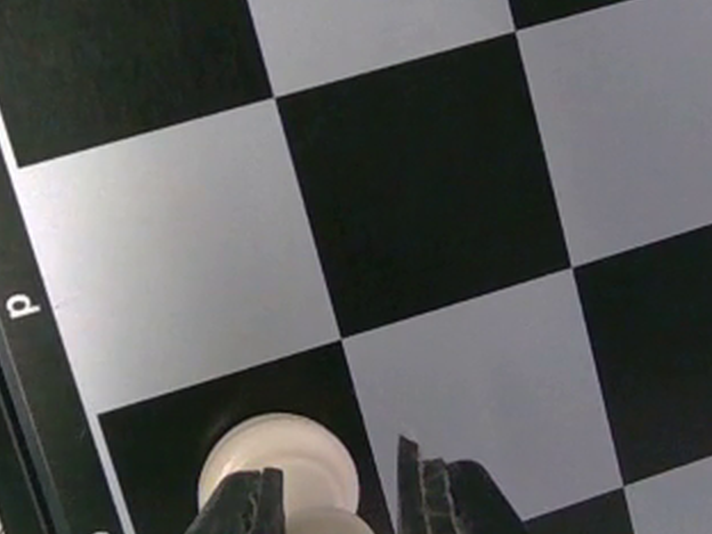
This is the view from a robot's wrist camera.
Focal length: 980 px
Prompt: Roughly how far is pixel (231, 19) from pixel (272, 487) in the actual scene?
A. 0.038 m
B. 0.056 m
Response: B.

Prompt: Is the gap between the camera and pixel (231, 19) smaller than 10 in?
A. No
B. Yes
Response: B.

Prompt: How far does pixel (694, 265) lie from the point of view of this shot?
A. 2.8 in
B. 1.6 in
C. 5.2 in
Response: C.

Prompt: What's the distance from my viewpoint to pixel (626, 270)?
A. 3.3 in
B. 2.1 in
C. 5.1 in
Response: C.

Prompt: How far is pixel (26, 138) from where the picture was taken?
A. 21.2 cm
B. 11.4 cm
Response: B.

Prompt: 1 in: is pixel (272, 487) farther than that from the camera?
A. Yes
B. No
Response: A.

